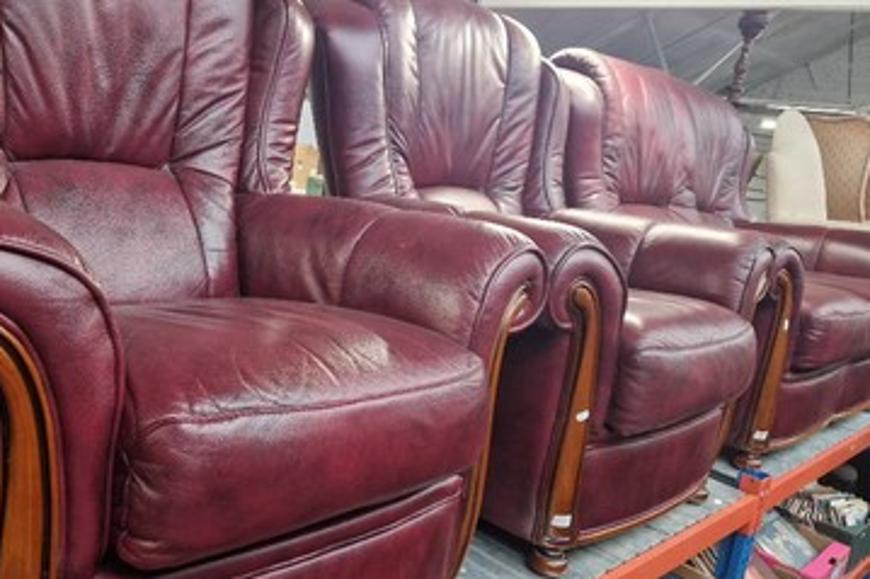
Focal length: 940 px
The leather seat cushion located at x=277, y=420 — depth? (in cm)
102.3 centimeters.
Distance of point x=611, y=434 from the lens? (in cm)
158.9 centimeters.
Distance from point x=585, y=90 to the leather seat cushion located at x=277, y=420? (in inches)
65.7 inches.
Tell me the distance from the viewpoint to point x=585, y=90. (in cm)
241.1 centimeters.
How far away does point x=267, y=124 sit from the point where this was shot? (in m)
1.752 meters.
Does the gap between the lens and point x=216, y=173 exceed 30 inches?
Yes.
